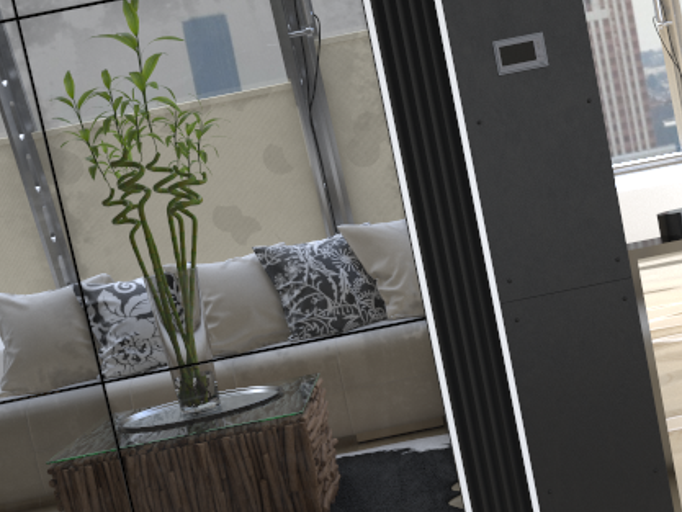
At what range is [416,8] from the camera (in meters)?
3.09

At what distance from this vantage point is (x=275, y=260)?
312cm

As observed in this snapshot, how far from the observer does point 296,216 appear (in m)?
3.12

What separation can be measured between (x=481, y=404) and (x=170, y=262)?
732 millimetres

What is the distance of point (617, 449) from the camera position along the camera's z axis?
3.11 m

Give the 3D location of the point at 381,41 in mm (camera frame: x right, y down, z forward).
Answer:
(88, -447, 3096)

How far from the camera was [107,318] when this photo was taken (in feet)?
10.3

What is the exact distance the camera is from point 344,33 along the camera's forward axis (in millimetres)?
3091

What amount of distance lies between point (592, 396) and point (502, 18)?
0.83m

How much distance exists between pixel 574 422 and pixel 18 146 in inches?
51.8

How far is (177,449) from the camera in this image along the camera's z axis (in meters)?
3.16

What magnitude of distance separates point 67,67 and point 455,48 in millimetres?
808

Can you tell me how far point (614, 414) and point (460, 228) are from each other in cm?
53

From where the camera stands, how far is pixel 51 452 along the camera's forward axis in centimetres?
317

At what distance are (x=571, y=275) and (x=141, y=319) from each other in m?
0.93

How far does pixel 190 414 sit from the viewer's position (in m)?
3.15

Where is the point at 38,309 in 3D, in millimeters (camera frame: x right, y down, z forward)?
(-640, 118, 3154)

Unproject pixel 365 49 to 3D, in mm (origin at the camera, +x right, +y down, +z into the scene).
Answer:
(54, -429, 3091)
